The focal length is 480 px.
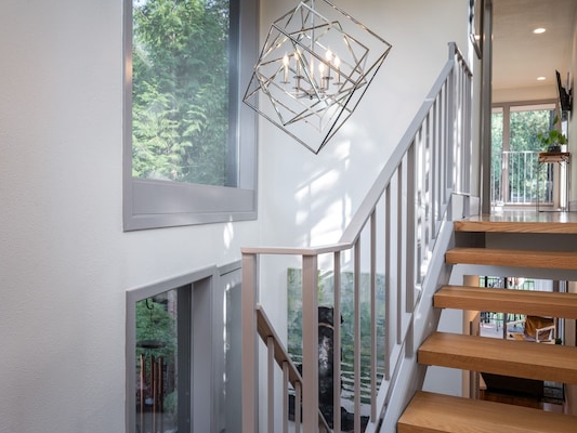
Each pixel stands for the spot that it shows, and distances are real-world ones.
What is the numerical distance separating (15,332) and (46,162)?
1.98ft

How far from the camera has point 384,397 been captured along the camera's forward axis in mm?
1603

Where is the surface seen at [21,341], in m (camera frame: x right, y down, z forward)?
(-0.92, 0.43, 1.69)

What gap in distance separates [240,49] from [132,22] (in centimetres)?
141

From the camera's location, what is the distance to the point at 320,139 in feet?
11.7

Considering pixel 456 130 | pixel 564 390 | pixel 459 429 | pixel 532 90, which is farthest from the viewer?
pixel 532 90

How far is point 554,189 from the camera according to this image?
8.69 m

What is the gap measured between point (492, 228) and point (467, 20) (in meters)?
1.64

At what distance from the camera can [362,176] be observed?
3444 mm

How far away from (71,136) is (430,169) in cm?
147

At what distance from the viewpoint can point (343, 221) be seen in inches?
139

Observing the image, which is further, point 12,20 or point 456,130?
point 456,130

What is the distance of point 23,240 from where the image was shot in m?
1.70

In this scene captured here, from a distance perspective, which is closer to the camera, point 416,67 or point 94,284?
point 94,284

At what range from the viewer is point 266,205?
3.77 meters

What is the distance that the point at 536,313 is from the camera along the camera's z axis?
1921mm

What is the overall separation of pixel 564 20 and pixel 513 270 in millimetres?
5055

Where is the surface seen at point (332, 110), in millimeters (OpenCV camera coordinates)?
(337, -800, 3594)

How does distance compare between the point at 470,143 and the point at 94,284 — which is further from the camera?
the point at 470,143

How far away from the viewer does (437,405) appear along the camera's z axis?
66.6 inches

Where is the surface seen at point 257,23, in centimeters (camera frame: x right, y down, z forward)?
(-24, -149, 368)

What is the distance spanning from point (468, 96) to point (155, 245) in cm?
222

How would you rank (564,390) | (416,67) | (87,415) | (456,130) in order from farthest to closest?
(564,390), (416,67), (456,130), (87,415)
